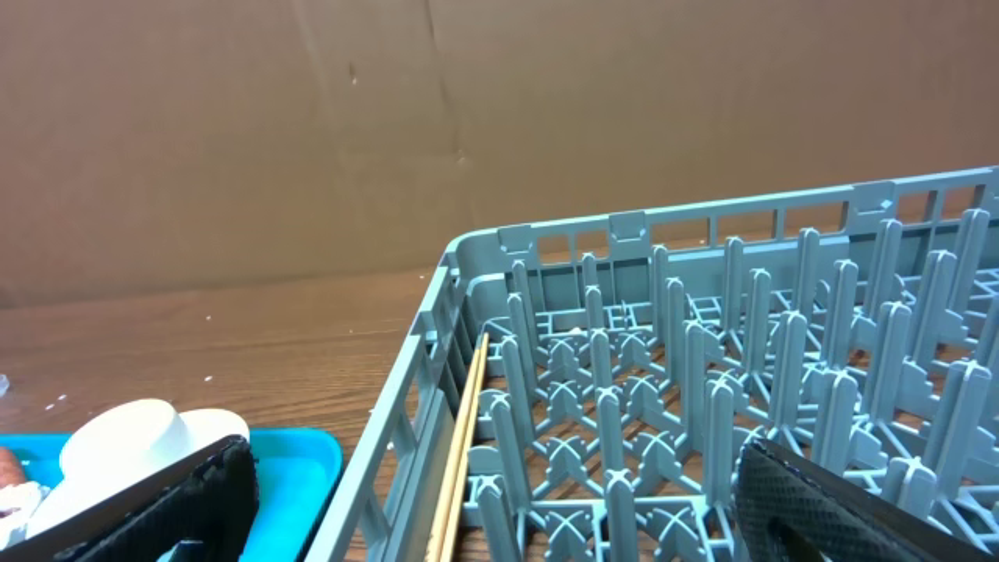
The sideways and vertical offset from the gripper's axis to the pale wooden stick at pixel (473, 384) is 0.7 in to the left and 5.9 in down.
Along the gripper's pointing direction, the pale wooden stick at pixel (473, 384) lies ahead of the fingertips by 9.0 in.
